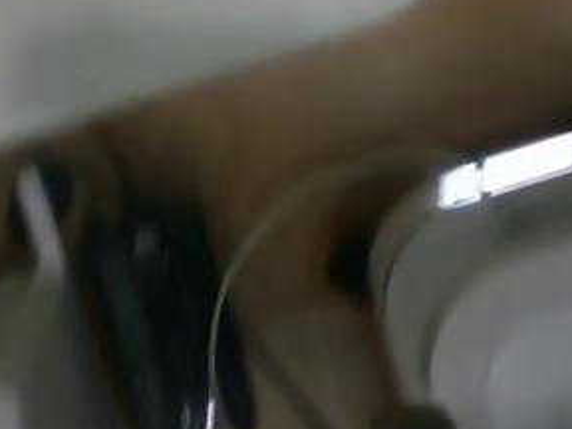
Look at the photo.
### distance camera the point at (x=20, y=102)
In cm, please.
39.1cm.

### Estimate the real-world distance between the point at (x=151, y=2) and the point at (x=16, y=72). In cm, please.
4.9cm.

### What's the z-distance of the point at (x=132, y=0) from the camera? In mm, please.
388mm.

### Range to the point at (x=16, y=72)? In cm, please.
38.9cm.

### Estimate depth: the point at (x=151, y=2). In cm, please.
38.8cm.

